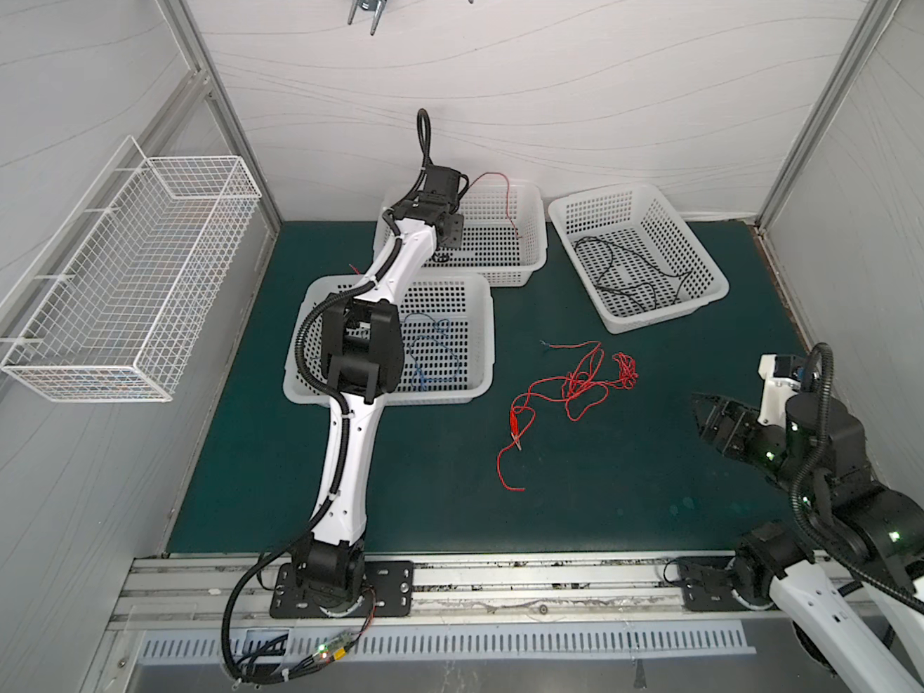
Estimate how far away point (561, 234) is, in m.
1.085
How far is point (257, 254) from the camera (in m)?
1.212
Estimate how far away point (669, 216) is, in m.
1.136
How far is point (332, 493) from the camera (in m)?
0.646
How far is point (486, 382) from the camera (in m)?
0.860
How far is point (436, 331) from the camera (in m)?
1.036
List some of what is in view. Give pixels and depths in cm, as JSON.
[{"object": "black cable", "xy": [627, 271], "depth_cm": 114.3}, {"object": "white basket", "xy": [599, 230], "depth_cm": 122.0}]
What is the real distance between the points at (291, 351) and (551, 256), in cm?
52.8
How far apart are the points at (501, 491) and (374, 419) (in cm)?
29.8
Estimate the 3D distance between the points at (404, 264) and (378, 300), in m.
0.081
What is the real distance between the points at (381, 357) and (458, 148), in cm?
60.1
